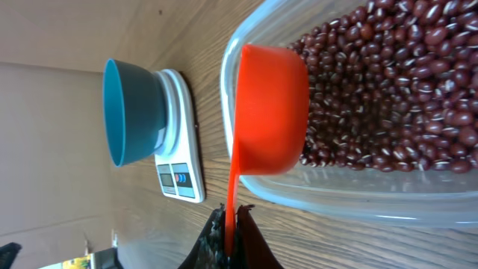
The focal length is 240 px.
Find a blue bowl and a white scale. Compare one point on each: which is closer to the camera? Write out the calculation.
Blue bowl: pixel (133, 96), depth ≈ 31.8 cm
White scale: pixel (176, 156), depth ≈ 38.6 cm
Depths: 31.8 < 38.6
Answer: blue bowl
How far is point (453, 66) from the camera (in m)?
0.105
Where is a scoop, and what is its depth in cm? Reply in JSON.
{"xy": [272, 78], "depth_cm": 9.4}
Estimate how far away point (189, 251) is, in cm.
42.7
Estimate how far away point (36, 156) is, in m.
0.928
